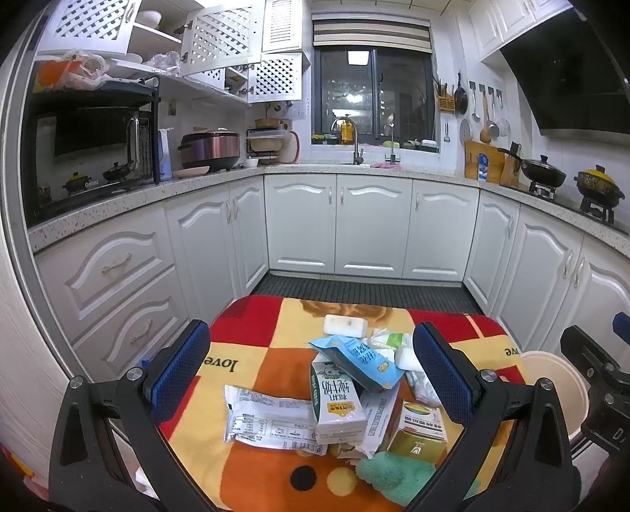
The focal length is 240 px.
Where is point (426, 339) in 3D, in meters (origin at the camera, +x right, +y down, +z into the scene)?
(0.050, 0.036, 0.093)

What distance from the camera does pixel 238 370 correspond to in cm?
32.7

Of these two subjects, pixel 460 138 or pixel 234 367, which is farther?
pixel 460 138

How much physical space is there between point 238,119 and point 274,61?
21.58 inches

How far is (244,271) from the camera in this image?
1.297m

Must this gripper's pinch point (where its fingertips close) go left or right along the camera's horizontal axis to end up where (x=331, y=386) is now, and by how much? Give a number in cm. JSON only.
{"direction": "right", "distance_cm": 2.2}

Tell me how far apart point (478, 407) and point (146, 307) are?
2.486 feet

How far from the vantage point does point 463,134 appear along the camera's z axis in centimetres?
141.4

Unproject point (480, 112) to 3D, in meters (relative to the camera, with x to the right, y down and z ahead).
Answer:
(1.241, -1.067, 1.225)

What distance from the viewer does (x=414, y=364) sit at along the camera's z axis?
0.266 metres

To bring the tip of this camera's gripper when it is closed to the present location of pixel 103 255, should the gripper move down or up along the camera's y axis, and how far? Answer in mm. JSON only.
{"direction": "up", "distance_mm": 41}

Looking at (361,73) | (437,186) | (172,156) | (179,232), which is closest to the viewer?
(179,232)

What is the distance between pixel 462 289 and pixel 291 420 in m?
1.633

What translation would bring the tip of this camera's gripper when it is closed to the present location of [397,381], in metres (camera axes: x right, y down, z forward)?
(0.106, 0.117, 0.127)

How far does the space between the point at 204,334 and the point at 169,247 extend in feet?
2.329

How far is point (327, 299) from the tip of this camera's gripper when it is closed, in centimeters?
132.6

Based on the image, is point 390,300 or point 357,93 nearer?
point 390,300

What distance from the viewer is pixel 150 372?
6.5cm

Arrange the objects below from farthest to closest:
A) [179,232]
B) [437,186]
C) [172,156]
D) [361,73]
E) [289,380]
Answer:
[361,73], [437,186], [172,156], [179,232], [289,380]

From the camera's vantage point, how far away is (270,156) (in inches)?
71.05

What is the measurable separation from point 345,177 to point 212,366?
127.0 cm

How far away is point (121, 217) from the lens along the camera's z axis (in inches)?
18.49

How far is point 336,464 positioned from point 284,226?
1440 millimetres

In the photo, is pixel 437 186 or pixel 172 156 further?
pixel 437 186

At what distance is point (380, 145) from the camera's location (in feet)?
5.841

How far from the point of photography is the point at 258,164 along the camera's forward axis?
5.849 feet

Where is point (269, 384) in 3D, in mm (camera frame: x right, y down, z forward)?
(-59, 179, 305)
